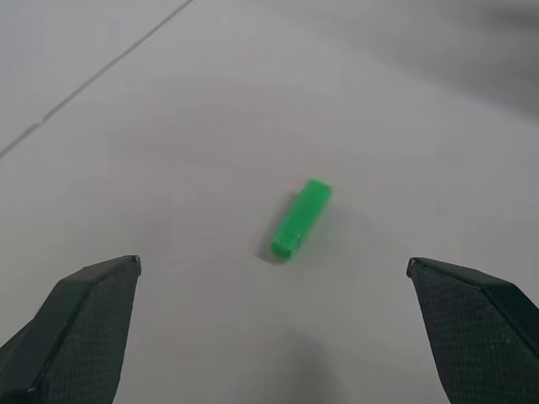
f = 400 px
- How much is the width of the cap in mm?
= 12
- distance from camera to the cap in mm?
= 153
